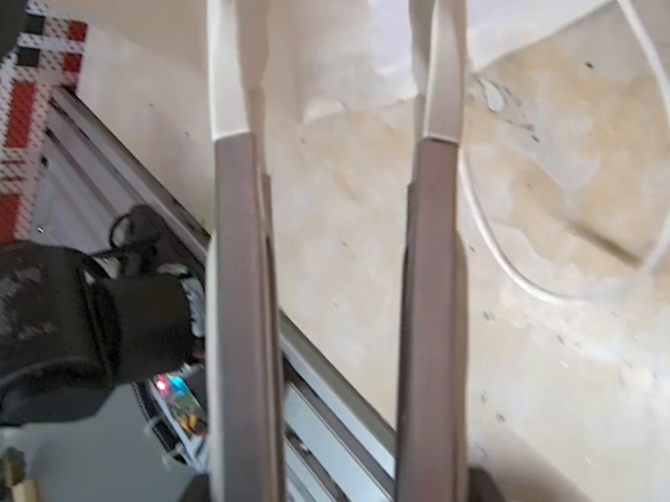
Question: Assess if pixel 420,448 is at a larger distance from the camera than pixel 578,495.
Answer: No.

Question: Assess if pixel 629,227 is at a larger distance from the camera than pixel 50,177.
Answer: No.

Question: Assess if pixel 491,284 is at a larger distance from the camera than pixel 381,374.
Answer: No.

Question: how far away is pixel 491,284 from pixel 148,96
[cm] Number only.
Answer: 31.5

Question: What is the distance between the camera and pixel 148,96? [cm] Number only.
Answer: 45.9

